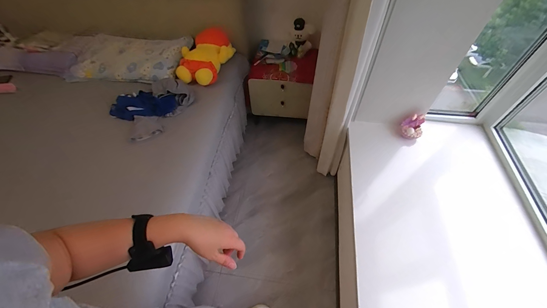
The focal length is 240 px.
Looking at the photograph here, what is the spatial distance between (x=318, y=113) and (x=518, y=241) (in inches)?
47.88

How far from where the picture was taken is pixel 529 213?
1.162 metres

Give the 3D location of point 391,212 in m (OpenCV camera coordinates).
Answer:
(0.985, 0.490, 1.982)

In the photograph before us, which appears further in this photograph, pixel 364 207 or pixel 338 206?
pixel 364 207

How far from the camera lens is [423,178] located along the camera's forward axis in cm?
172.3

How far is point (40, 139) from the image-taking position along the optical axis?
4.846 ft

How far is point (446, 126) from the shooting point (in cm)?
146.0

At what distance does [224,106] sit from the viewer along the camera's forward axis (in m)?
1.328

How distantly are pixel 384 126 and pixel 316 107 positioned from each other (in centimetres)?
42.3

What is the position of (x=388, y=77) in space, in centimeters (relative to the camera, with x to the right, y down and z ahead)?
(51.7, -34.7, 107.1)

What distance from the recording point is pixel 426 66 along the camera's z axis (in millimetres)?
1017

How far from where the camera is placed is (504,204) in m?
1.291

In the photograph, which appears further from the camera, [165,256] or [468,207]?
[468,207]

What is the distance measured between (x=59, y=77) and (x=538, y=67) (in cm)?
232.5

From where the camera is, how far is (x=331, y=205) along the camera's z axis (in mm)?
1484

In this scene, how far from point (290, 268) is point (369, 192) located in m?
1.186

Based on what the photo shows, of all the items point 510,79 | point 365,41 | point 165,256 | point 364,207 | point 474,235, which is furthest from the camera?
point 364,207

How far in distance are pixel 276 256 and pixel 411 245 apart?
3.749ft

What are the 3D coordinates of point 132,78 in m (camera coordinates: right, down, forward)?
(-0.763, -0.410, 1.285)

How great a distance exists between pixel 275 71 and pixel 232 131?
0.481 meters

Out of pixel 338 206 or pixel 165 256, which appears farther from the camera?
pixel 338 206

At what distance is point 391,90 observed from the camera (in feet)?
3.662

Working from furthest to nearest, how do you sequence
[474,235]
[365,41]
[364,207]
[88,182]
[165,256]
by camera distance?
[364,207] > [88,182] > [474,235] > [365,41] > [165,256]
